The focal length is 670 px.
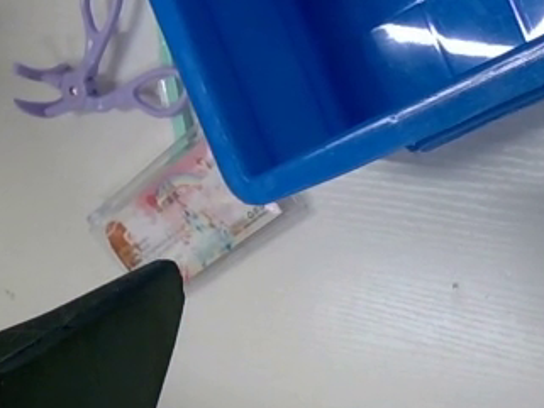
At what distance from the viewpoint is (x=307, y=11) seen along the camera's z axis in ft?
0.975

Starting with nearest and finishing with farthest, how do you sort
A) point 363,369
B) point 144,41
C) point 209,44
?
point 209,44, point 363,369, point 144,41

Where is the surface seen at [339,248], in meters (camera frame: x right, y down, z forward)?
(0.033, 0.021, 0.320)

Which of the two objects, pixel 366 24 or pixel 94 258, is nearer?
pixel 366 24

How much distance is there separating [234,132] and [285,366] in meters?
0.160

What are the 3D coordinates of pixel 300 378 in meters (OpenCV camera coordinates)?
(0.016, 0.090, 0.349)

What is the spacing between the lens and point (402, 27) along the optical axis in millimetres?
276

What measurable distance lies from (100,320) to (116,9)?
11.13 inches

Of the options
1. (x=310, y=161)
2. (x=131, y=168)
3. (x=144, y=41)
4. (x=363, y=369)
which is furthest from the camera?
(x=131, y=168)

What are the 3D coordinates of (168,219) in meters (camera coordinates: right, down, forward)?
(-0.051, 0.008, 0.356)

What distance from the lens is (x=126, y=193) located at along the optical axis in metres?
0.372

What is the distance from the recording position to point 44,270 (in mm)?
448

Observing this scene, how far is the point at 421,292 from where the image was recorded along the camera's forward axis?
30.0cm

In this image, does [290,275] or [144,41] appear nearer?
[290,275]

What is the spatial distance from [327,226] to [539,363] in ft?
0.380

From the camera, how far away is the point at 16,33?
0.419m

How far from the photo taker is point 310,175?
0.223 meters

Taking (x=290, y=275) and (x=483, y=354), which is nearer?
(x=483, y=354)

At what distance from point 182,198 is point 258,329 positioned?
0.259 ft

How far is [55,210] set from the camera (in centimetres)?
43.0

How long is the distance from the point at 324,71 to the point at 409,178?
0.061 metres

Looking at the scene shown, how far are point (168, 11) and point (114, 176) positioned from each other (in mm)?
171

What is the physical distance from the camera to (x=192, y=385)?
395 mm
